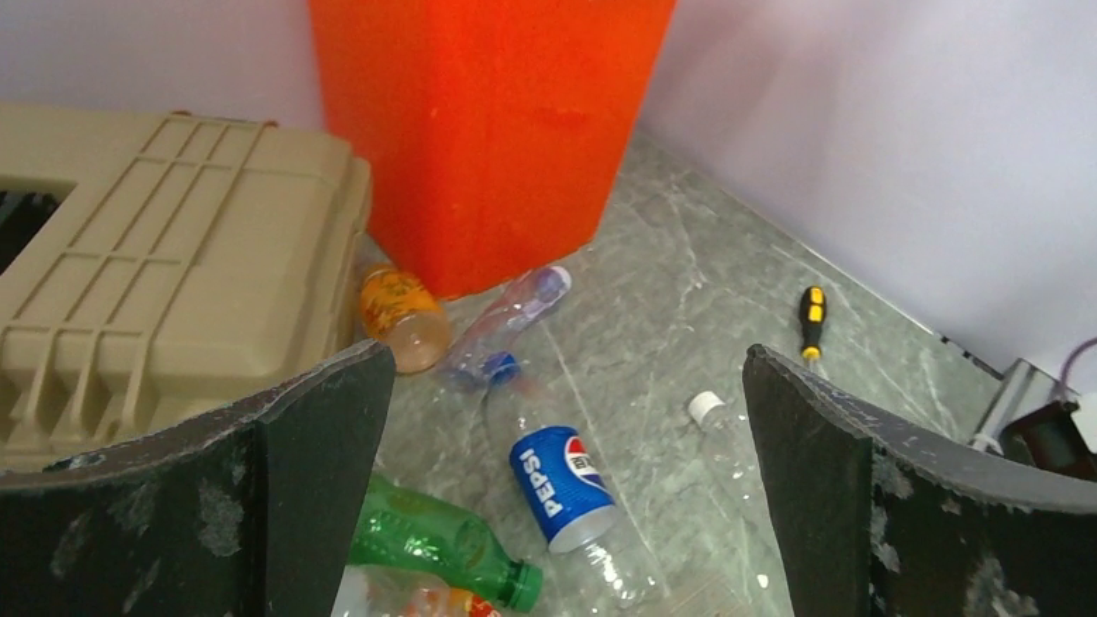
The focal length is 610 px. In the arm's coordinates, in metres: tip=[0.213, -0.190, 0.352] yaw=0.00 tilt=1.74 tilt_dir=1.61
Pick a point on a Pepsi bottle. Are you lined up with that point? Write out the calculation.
Pepsi bottle: at (607, 574)
Going straight down, the gripper lands: below the picture
Offset right in the picture ≈ 0.090 m
Offset up in the picture ≈ 0.097 m
Picture right, in the arm's axes = (cos(yaw), sin(yaw)) = (cos(0.00), sin(0.00)) = (1.000, 0.000)
Picture up, in the arm's axes = (-sin(yaw), cos(yaw)) = (0.000, 1.000)
Move = offset right × picture right + offset up × picture up = 0.090 × (1.000, 0.000) + 0.097 × (0.000, 1.000) = (0.090, 0.097) m
New position = tip + move = (0.213, -0.190) + (0.090, 0.097) = (0.303, -0.093) m
Length of the move = √(0.090² + 0.097²) = 0.132 m
Lined up (within 0.02 m)? 0.132 ≥ 0.02, so no
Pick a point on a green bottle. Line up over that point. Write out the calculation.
Green bottle: at (424, 536)
Going straight down, the gripper lands: below the picture
Offset right in the picture ≈ -0.043 m
Offset up in the picture ≈ 0.082 m
Picture right, in the arm's axes = (cos(yaw), sin(yaw)) = (cos(0.00), sin(0.00)) = (1.000, 0.000)
Picture up, in the arm's axes = (-sin(yaw), cos(yaw)) = (0.000, 1.000)
Move = offset right × picture right + offset up × picture up = -0.043 × (1.000, 0.000) + 0.082 × (0.000, 1.000) = (-0.043, 0.082) m
New position = tip + move = (0.213, -0.190) + (-0.043, 0.082) = (0.170, -0.108) m
Length of the move = √((-0.043)² + 0.082²) = 0.093 m
Lined up to begin with (within 0.02 m)? 0.093 ≥ 0.02, so no
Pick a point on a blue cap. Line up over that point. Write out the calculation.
Blue cap: at (499, 369)
Going straight down, the gripper lands: below the picture
Offset right in the picture ≈ -0.014 m
Offset up in the picture ≈ 0.242 m
Picture right, in the arm's axes = (cos(yaw), sin(yaw)) = (cos(0.00), sin(0.00)) = (1.000, 0.000)
Picture up, in the arm's axes = (-sin(yaw), cos(yaw)) = (0.000, 1.000)
Move = offset right × picture right + offset up × picture up = -0.014 × (1.000, 0.000) + 0.242 × (0.000, 1.000) = (-0.014, 0.242) m
New position = tip + move = (0.213, -0.190) + (-0.014, 0.242) = (0.199, 0.052) m
Length of the move = √((-0.014)² + 0.242²) = 0.242 m
Lined up to begin with (within 0.02 m)? 0.242 ≥ 0.02, so no
